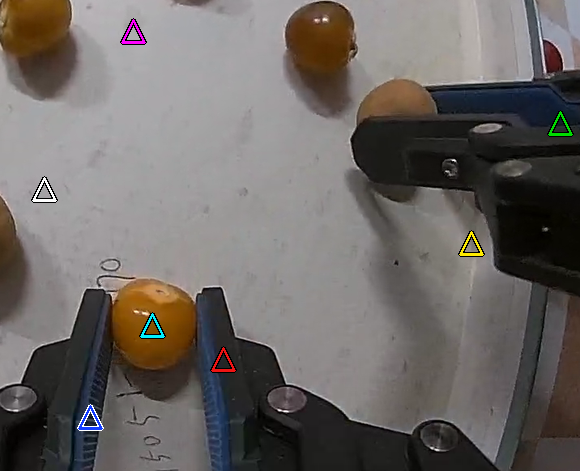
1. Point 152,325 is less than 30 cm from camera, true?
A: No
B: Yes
B: Yes
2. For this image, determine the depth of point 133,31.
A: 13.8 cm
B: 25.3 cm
A: 13.8 cm
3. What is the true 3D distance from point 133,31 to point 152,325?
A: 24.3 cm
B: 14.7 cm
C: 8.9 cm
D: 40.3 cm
C: 8.9 cm
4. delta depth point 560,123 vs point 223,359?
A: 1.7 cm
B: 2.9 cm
B: 2.9 cm
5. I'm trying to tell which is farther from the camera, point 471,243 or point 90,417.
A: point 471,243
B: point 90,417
A: point 471,243
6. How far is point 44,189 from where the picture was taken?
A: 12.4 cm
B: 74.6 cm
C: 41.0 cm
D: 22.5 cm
A: 12.4 cm
